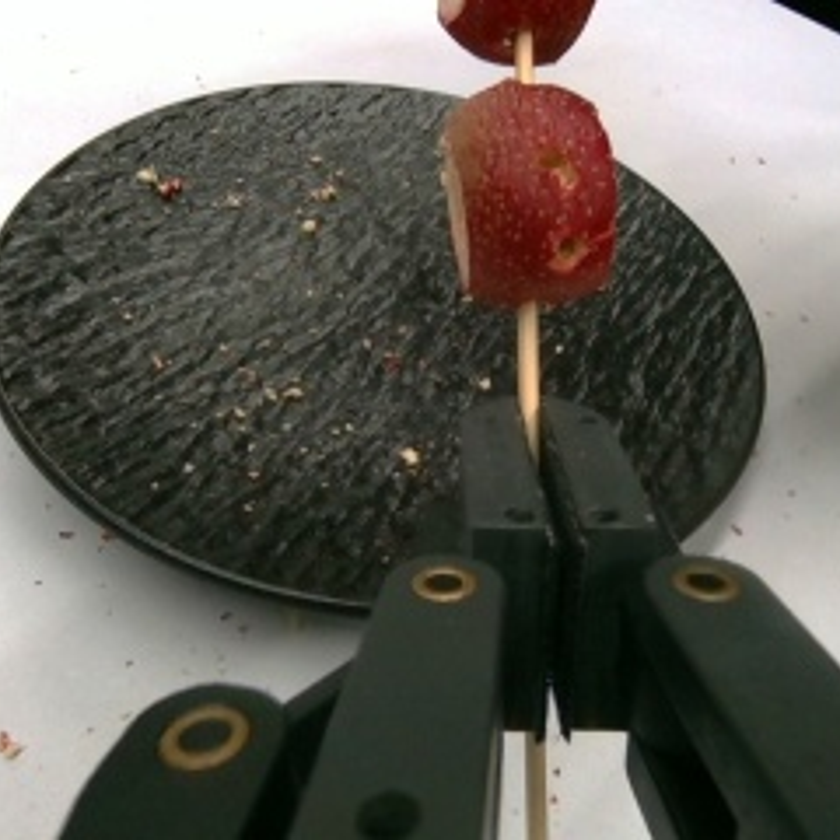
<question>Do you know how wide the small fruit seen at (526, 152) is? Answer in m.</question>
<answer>0.021 metres</answer>
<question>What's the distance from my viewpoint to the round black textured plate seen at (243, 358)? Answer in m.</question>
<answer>0.198 metres</answer>
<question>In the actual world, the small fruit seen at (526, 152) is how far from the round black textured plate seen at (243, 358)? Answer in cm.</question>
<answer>12.4 centimetres</answer>
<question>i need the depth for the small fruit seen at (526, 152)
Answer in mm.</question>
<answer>93 millimetres</answer>
